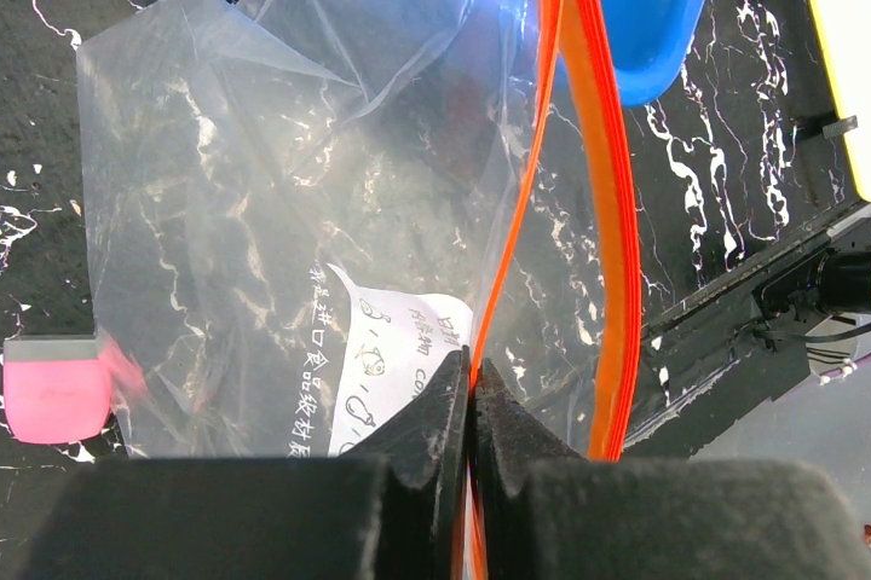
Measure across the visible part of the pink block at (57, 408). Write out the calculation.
Physical span ≈ 4.2 cm
Edge pixels: (56, 360), (58, 443)
Span in the image = sqrt((58 - 56)^2 + (443 - 360)^2) = 83 px
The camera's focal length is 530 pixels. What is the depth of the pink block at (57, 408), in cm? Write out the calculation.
Distance from the camera = focal length * physical span / span in the image = 530 * 4.2 / 83 = 26.8 cm
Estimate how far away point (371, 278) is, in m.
0.343
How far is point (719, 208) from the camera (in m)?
0.467
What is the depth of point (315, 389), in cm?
31.7
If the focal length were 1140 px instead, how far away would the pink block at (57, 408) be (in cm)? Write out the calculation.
Distance from the camera = focal length * physical span / span in the image = 1140 * 4.2 / 83 = 57.7 cm
